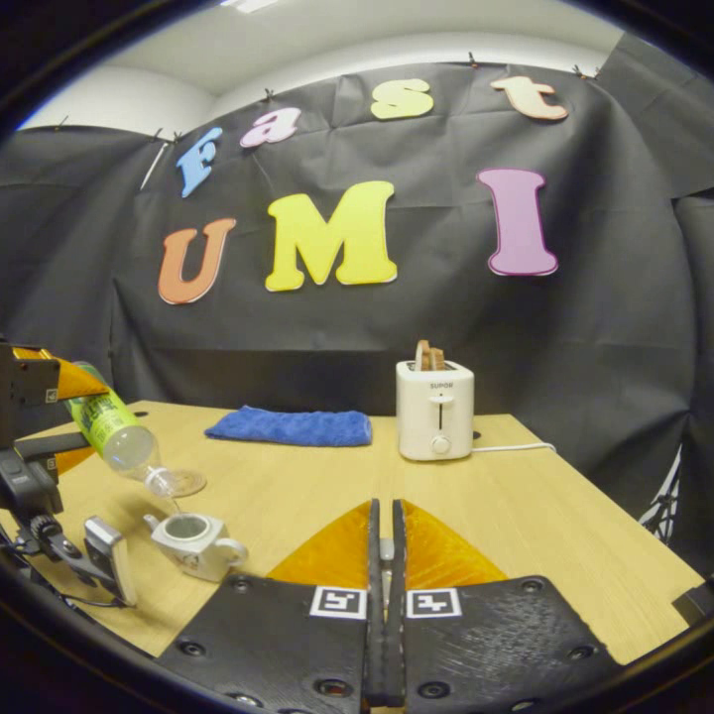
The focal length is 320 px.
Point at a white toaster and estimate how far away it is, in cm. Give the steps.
Location: (434, 408)
Edges: (397, 410), (473, 410)
Apparent size = 473 − 397 = 76 px
Real size ≈ 12.6 cm
Depth = focal length × real size / apparent size = 320 × 12.6 / 76 = 53.1 cm
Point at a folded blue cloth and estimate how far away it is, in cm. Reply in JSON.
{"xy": [291, 427], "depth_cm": 63.6}
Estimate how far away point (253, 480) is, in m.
0.423
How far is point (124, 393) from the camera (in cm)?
86.3
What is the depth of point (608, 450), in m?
0.597
